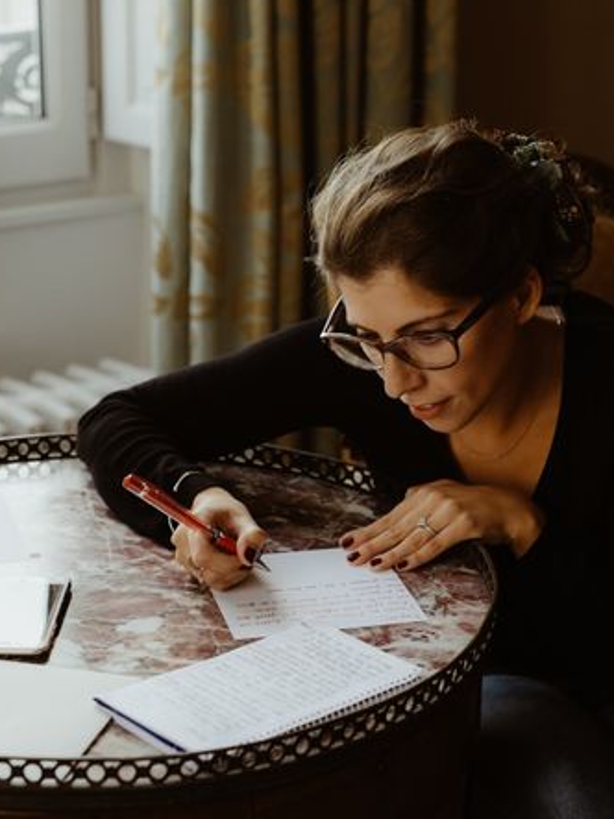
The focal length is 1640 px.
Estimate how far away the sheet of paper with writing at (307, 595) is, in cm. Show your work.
Edge pixels: (214, 600), (404, 582)
Real size ≈ 18.8 cm
Size in the image = √((404 - 214)² + (600 - 582)²) = 191 px
Distance from the camera = focal length × real size / size in the image = 1640 × 18.8 / 191 = 161.4 cm
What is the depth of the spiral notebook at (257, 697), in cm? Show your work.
Edge pixels: (94, 699), (419, 670)
Real size ≈ 28.2 cm
Size in the image = √((419 - 94)² + (699 - 670)²) = 326 px
Distance from the camera = focal length × real size / size in the image = 1640 × 28.2 / 326 = 141.9 cm
